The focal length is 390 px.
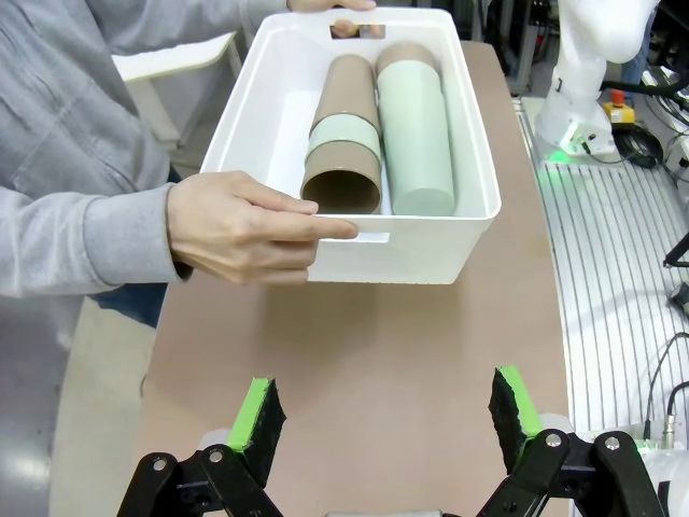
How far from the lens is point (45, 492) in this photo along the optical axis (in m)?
1.210

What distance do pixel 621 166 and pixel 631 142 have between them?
0.103 m

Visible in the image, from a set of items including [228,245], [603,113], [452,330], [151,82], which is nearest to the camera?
[228,245]

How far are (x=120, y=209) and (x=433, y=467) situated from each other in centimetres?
43.4

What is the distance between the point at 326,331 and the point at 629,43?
2.333ft

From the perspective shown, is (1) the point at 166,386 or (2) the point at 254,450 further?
(1) the point at 166,386

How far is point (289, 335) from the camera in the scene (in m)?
0.531

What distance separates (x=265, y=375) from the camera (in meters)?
0.505

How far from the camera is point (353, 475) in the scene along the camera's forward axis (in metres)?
0.432

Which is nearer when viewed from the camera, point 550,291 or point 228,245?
point 228,245

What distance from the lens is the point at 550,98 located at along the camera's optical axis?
0.754 metres

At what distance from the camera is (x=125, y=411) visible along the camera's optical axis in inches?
54.61

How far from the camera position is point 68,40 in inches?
13.41

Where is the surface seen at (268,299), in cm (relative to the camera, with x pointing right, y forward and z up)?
(-11.1, 55.9, -5.0)

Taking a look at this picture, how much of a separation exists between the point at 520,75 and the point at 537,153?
1.352 m

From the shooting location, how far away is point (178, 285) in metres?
0.589

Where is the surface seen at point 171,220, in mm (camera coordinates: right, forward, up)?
(-129, 271, 34)
